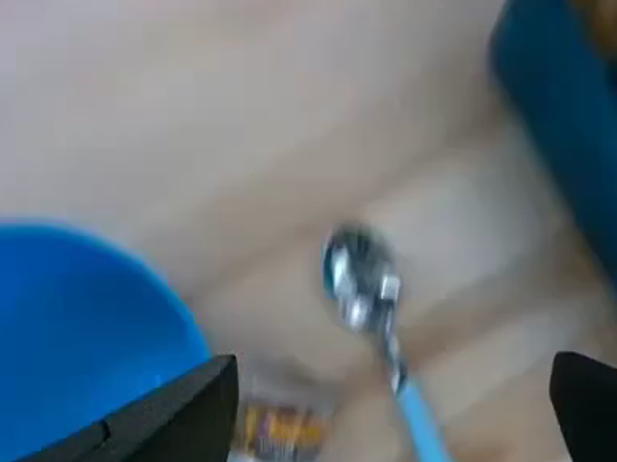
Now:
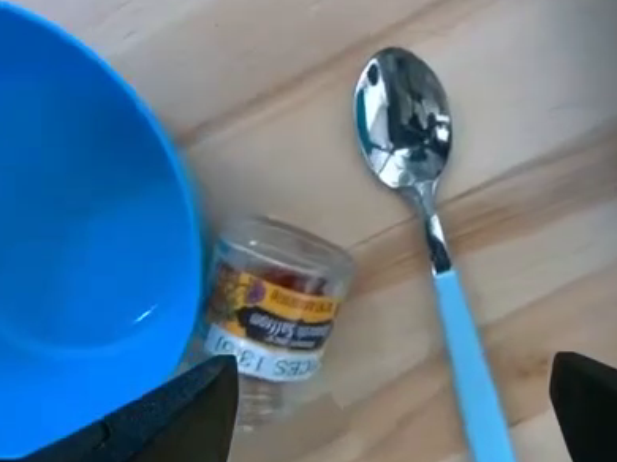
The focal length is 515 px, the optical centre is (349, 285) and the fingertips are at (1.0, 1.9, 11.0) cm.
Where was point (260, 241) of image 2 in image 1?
[260, 375]
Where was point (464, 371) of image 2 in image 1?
out of view
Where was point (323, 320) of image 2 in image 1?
[315, 438]
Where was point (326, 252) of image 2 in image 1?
[311, 381]
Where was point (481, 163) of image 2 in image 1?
[422, 296]
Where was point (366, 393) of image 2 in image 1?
out of view
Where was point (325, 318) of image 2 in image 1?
[316, 437]
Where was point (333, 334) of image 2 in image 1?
[322, 450]
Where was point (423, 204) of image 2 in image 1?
[381, 335]
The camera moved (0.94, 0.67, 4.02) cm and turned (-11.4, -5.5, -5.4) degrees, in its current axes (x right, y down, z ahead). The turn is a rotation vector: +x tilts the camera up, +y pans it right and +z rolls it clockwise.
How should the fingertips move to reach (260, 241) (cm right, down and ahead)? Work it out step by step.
Same point in image 1: (260, 375)
Lens distortion: small
Without the rotation = (260, 375) rotated by (11.4, 5.5, 5.4) degrees = (308, 265)
Parallax in x = 308 - 260 = 48 px
Pixels from centre = 308 - 349 = -41 px
Depth = (focal length · move right - pixels from centre · move ahead) / parallax = (515 · 0.94 - (-41) · 4.02) / 48 = (484.1 - (-164.82)) / 48 = 648.92 / 48 = 13.5 cm
Right of the camera = (x - centre x) · depth / focal length = (260 - 349) · 13.5 / 515 = -2.3 cm
Down from the camera = (y - centre y) · depth / focal length = (241 - 285) · 13.5 / 515 = -1.2 cm
From the fingertips = (right, down, depth) - fingertips = (-2.3, -1.2, 13.5) - (1.0, 1.9, 11.0) = (-3.3, -3.1, 2.5) cm
Between the fingers? no
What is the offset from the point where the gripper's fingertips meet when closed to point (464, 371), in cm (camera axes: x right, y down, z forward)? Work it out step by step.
Same point in image 1: out of view, so can't triangulate
Estimated depth ≈ 17.4 cm
Right of the camera = (x - centre x) · depth / focal length = (464 - 349) · 17.4 / 515 = 3.9 cm
Down from the camera = (y - centre y) · depth / focal length = (371 - 285) · 17.4 / 515 = 2.9 cm
From the fingertips = (right, down, depth) - fingertips = (3.9, 2.9, 17.4) - (1.0, 1.9, 11.0) = (2.9, 1.0, 6.4) cm
Between the fingers? no
